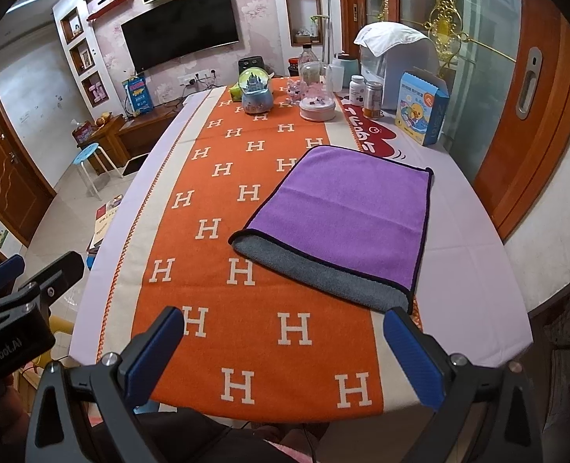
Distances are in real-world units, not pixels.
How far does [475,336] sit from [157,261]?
0.559 metres

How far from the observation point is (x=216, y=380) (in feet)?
0.877

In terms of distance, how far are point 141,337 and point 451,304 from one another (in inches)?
15.36

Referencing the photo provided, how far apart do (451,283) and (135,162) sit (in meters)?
2.714

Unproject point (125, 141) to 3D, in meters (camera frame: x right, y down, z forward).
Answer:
(-1.715, -0.984, 2.019)

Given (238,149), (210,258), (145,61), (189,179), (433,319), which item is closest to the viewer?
(433,319)

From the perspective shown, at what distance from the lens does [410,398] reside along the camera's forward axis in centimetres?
22.3

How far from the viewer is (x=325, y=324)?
30.5 cm

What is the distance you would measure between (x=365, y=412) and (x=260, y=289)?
233 millimetres

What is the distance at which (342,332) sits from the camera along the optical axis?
0.967 feet

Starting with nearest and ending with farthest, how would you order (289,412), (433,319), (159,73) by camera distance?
(289,412)
(433,319)
(159,73)

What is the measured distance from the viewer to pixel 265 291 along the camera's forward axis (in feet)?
1.128

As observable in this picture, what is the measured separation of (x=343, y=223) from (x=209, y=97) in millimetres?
864

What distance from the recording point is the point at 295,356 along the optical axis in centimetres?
28.2

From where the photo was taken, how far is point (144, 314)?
33.2 cm

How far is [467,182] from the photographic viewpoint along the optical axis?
448 millimetres

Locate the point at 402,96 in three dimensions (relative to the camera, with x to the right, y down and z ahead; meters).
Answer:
(0.321, -0.373, 0.520)

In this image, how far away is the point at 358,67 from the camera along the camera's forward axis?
748 mm

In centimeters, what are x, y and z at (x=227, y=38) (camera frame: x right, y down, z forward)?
(-51.2, -175.4, 159.7)

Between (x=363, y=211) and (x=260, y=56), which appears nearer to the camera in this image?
(x=363, y=211)

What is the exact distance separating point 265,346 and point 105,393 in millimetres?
271
